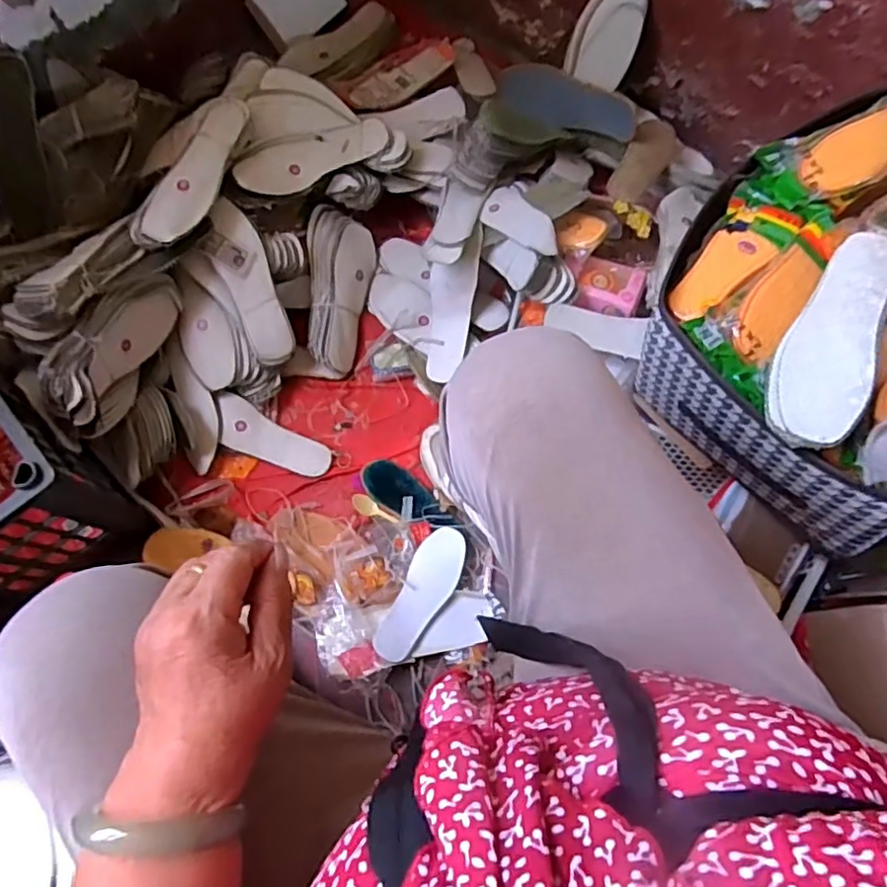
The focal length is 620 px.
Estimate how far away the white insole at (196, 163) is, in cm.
80.2
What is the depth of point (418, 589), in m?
0.77
